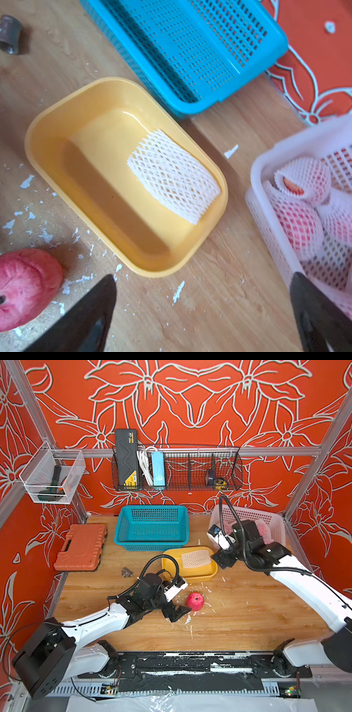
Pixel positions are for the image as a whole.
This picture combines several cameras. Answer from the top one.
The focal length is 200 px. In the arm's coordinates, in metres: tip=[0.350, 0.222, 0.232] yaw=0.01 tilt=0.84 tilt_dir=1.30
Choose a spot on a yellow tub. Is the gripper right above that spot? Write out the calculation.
Yellow tub: at (32, 146)
Where the gripper would land: (161, 257)
Offset right in the image ≈ -0.164 m
Offset up in the image ≈ 0.116 m
Image right, in the arm's axes = (cos(yaw), sin(yaw)) = (cos(0.01), sin(0.01)) = (1.000, 0.010)
Image up, in the arm's axes = (-sin(yaw), cos(yaw)) = (-0.010, 1.000)
Move = offset right * image right + offset up * image up = -0.164 * (1.000, 0.010) + 0.116 * (-0.010, 1.000) = (-0.165, 0.114) m
Goal = tip + move = (0.350, 0.222) + (-0.165, 0.114) = (0.185, 0.336) m
Length of the move = sqrt((-0.165)^2 + 0.114^2) = 0.201 m
Lined up (within 0.02 m)? 0.201 >= 0.02, so no
